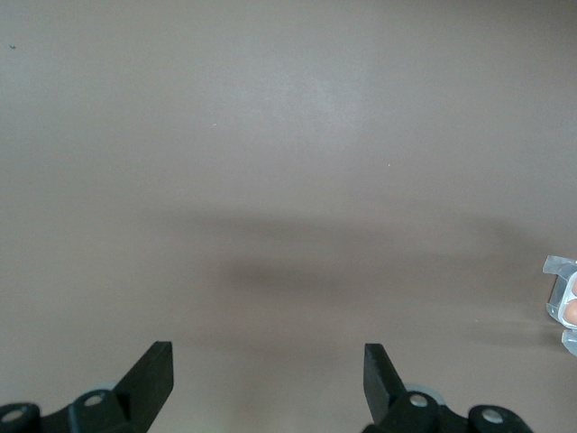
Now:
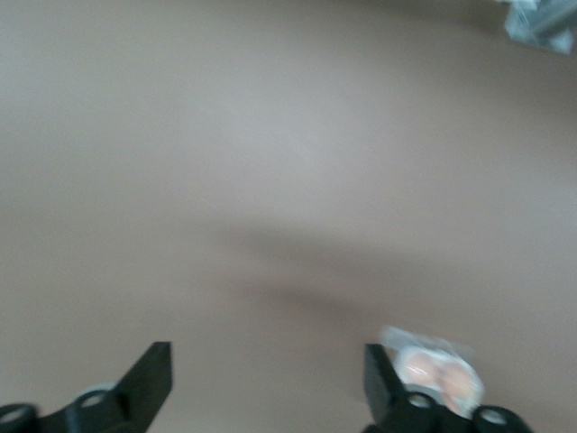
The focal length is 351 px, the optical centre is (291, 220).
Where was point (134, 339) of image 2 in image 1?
[333, 292]
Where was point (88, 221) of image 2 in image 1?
[289, 192]
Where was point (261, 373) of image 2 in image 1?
[445, 308]
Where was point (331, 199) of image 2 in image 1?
[506, 147]
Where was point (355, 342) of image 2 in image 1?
[527, 271]
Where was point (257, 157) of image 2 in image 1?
[440, 116]
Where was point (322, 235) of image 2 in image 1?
[498, 180]
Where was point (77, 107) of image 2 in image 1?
[276, 90]
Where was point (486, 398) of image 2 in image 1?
out of view
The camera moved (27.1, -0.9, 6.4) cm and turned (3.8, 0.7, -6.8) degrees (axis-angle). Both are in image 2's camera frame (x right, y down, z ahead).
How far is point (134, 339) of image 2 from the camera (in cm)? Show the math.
Same point in image 1: (333, 292)
Lens distortion: small
Without the rotation = (333, 292) rotated by (-3.8, -0.7, 6.8) degrees = (319, 321)
Disparity in x = 319 − 134 = 185 px
Pixels from centre = 319 − 291 = 28 px
Depth = (focal length × move right − pixels from centre × move ahead) ÷ disparity = (351 × 27.1 − 28 × 6.4) ÷ 185 = (9512.1 − 179.2) ÷ 185 = 9332.9 ÷ 185 = 50.4 cm
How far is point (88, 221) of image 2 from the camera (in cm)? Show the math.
Same point in image 1: (289, 192)
Lens distortion: small
Without the rotation = (289, 192) rotated by (-3.8, -0.7, 6.8) degrees = (287, 215)
Disparity in x = 287 − 88 = 199 px
Pixels from centre = 287 − 291 = -4 px
Depth = (focal length × move right − pixels from centre × move ahead) ÷ disparity = (351 × 27.1 − (-4) × 6.4) ÷ 199 = (9512.1 − (-25.6)) ÷ 199 = 9537.7 ÷ 199 = 47.9 cm
